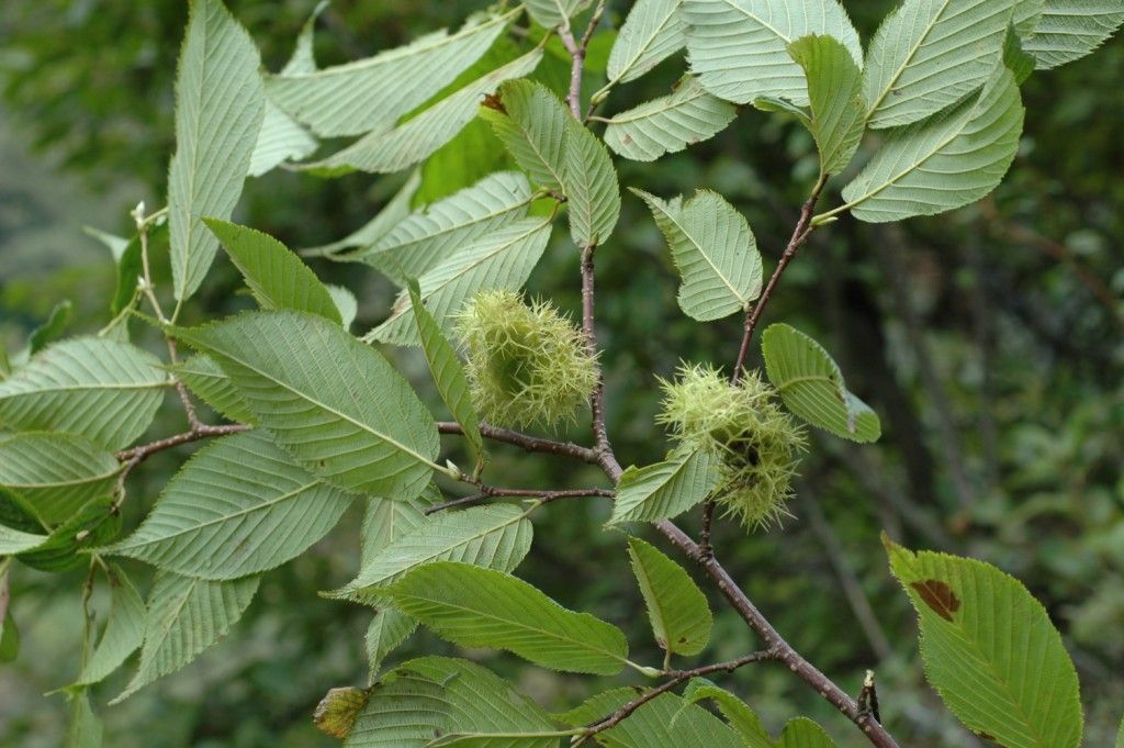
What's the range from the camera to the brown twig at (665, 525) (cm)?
approximately 43.0 cm

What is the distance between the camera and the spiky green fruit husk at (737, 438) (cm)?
approximately 43.5 cm

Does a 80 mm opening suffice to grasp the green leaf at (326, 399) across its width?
yep

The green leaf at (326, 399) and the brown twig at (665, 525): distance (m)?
approximately 0.094 m

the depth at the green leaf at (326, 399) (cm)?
approximately 43.1 cm

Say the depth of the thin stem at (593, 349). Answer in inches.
approximately 18.3 in

